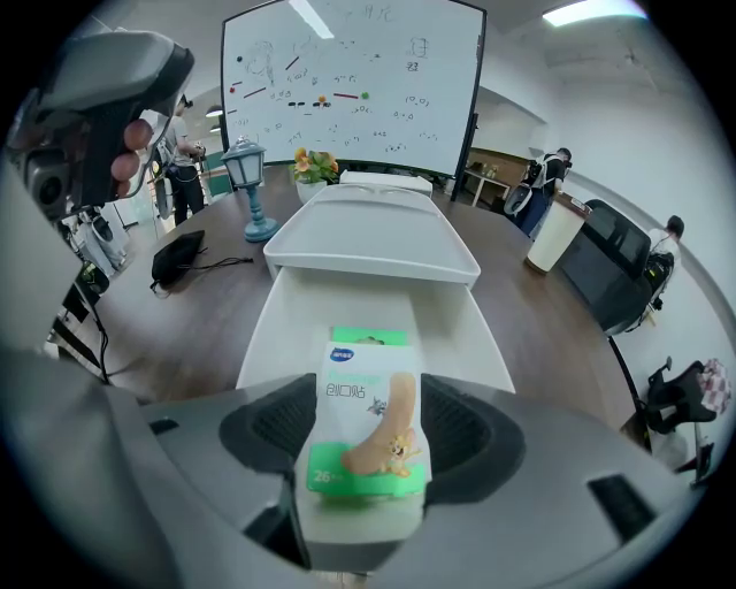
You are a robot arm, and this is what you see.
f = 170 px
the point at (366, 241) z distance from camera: 0.160 m.
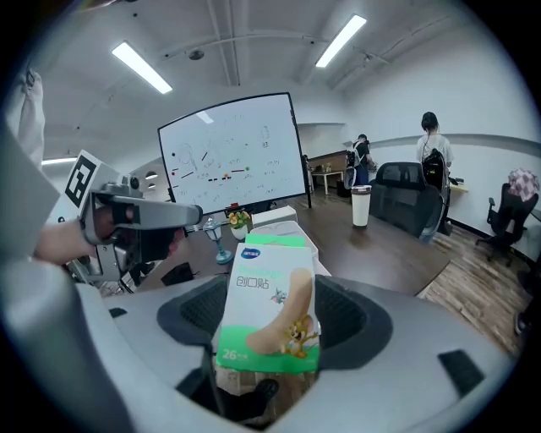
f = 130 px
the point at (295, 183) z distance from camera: 1.041 m.
